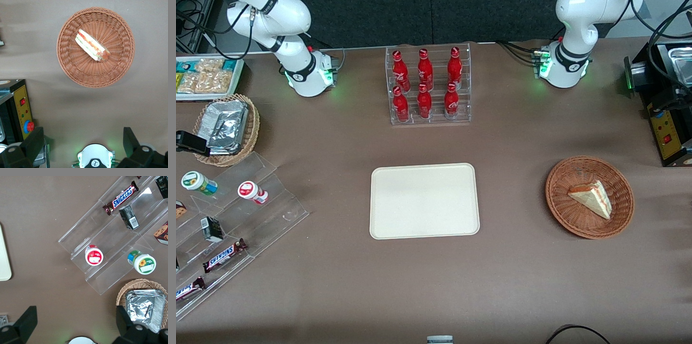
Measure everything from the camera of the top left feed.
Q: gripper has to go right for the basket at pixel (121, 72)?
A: yep
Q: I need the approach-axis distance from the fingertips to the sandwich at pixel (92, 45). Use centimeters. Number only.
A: 32.0
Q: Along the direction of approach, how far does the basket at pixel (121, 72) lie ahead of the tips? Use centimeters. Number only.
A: 39.0
